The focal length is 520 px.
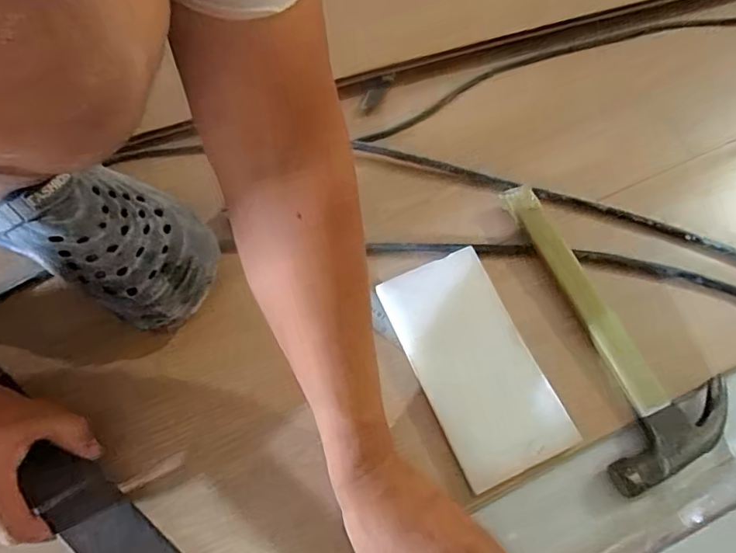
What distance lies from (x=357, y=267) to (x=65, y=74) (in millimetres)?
222

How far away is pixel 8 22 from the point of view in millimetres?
144

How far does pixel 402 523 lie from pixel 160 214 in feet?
1.124

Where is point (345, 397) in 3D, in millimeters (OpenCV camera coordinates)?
(-16, 87, 380)

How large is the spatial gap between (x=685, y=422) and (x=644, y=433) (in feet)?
0.108

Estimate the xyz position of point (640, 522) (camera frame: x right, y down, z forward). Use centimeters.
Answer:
(22.3, 20.0, 42.1)

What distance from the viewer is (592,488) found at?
1.452 feet

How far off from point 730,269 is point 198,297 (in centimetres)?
50.6

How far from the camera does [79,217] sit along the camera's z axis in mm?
466

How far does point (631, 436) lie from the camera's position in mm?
441

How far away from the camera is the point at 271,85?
0.927 feet

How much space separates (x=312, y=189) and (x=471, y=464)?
26.9 cm

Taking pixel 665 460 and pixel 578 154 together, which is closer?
pixel 665 460

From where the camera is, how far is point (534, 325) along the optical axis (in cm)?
50.3

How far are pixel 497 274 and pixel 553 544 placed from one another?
244 mm

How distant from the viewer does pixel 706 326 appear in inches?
18.81

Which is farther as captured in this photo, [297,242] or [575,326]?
[575,326]

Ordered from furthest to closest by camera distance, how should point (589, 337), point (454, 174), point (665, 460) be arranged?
point (454, 174) > point (589, 337) > point (665, 460)

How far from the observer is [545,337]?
0.495 meters

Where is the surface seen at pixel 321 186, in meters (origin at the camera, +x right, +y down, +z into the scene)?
(-0.028, -0.055, 0.321)

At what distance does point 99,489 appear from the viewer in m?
0.416

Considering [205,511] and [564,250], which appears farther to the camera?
[564,250]

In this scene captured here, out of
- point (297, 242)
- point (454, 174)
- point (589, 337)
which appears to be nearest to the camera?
point (297, 242)
